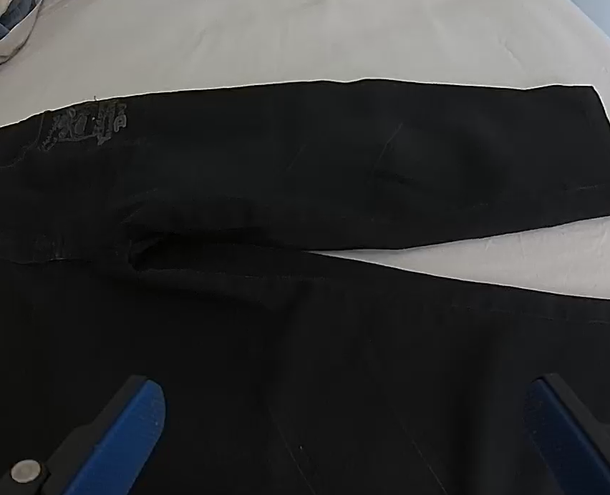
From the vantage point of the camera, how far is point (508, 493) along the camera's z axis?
0.202m

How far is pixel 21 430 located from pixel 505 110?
0.500m

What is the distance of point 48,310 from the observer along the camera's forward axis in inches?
12.05

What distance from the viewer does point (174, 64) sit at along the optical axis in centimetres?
50.9

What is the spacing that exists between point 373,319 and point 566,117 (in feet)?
0.967

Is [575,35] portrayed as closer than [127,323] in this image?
No

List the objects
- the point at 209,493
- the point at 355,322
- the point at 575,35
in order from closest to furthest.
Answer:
the point at 209,493 → the point at 355,322 → the point at 575,35

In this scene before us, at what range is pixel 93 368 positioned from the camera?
27.7cm

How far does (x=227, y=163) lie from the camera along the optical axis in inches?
13.65

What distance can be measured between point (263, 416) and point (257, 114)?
25.6cm

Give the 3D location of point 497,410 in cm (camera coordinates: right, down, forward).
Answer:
(11.3, 9.9, 23.2)

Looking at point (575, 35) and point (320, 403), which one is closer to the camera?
point (320, 403)

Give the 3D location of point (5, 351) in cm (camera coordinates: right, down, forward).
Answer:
(-24.4, 8.2, 28.7)

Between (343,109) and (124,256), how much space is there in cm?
23.3

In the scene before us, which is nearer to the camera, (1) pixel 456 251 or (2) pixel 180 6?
(1) pixel 456 251

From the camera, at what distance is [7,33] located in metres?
0.574

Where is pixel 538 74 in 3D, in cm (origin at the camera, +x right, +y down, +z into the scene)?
(27.1, -20.7, 43.5)

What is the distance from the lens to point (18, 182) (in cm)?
39.1

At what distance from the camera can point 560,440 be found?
8.4 centimetres

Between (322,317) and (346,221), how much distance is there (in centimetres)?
6.8

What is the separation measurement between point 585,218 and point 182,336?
12.84 inches

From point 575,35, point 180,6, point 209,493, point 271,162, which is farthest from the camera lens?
point 180,6

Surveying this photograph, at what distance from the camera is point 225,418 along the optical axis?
25.1 centimetres
